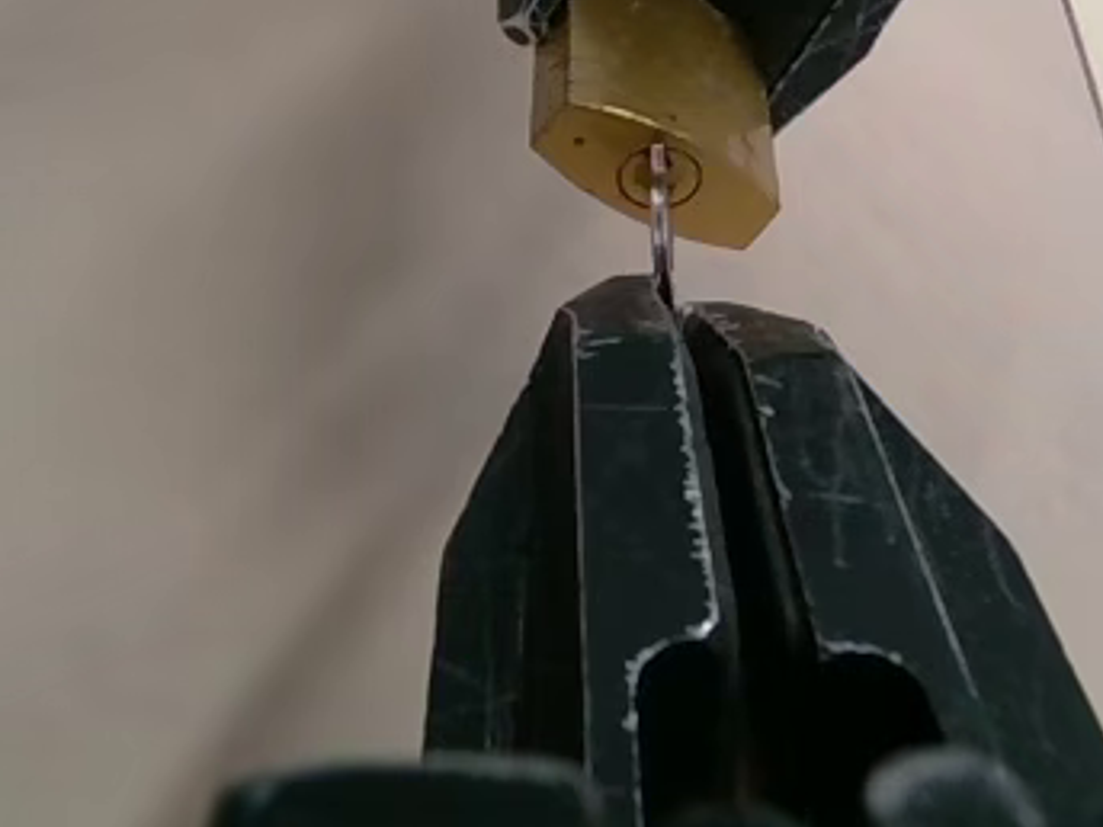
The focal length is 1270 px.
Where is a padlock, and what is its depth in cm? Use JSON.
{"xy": [639, 62], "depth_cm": 12.8}
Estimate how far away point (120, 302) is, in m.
0.141
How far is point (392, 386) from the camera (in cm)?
16.0
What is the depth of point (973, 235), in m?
0.287
